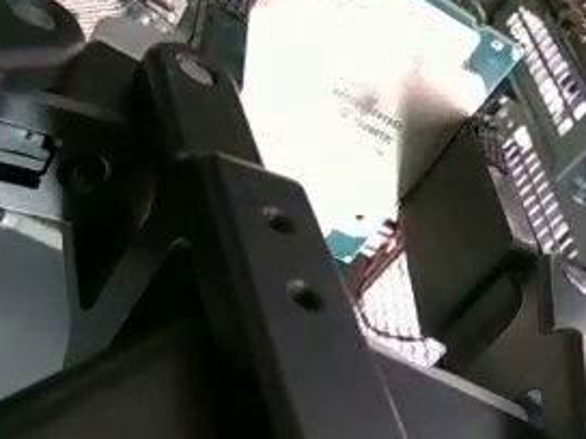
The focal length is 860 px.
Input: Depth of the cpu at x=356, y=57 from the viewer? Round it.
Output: The cpu at x=356, y=57 sits about 15 centimeters away.
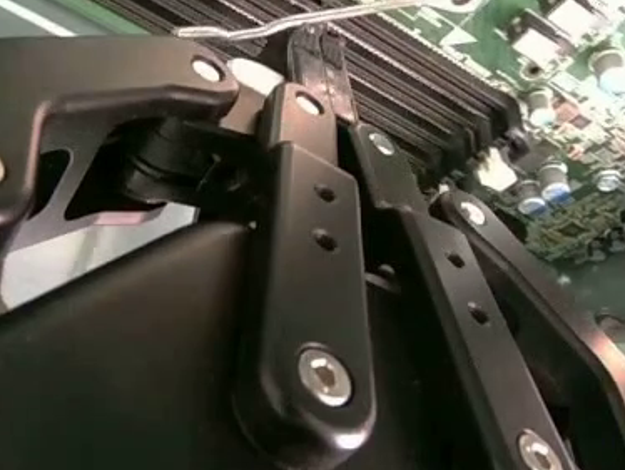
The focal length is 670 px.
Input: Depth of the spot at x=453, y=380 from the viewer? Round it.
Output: The spot at x=453, y=380 sits about 9 centimeters away.
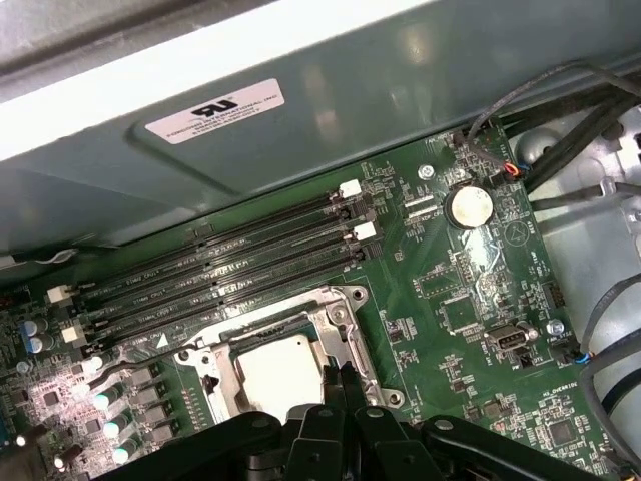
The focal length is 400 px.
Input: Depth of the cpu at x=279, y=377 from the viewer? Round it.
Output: The cpu at x=279, y=377 sits about 20 centimeters away.
